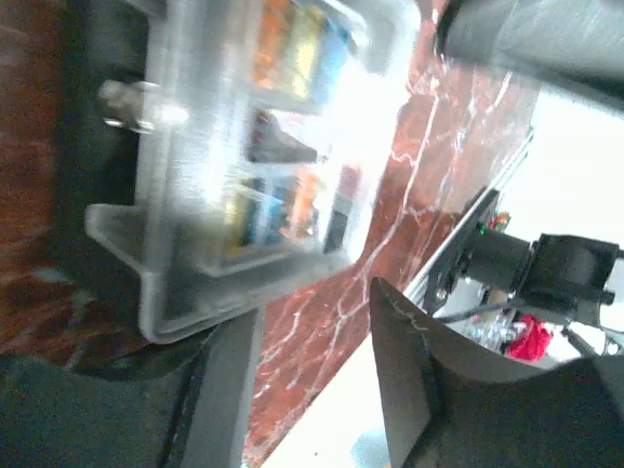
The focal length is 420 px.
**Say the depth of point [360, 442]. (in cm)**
39.6 centimeters

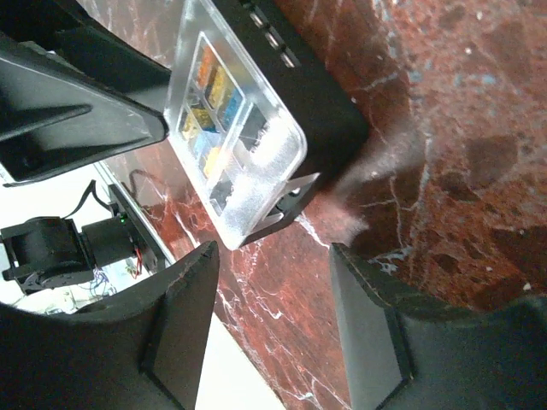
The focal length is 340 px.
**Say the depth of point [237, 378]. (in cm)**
33.0 centimeters

